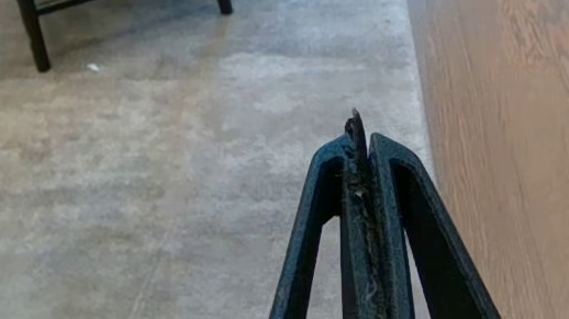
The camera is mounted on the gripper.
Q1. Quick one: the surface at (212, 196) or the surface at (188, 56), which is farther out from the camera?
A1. the surface at (188, 56)

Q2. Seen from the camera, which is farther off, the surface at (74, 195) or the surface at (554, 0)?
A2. the surface at (554, 0)

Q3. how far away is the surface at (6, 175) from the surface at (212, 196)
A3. 0.38 m

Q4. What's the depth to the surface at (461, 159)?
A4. 1.22 m

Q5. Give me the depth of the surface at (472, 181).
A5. 1.19 m

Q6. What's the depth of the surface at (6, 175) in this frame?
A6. 1.26 m

